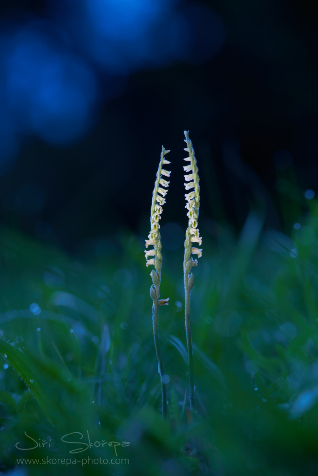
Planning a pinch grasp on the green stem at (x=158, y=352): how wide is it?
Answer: 2 mm
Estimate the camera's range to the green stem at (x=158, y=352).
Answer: 238 mm
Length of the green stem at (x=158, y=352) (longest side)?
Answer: 76 mm
